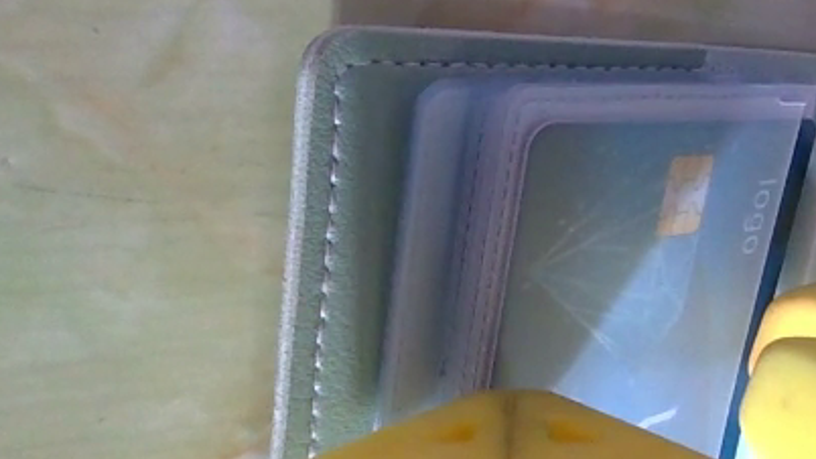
Relative to the gripper's fingertips, the grey bifold card holder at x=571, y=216 is positioned 1 centimetre to the right, 2 centimetres up and 1 centimetre forward.
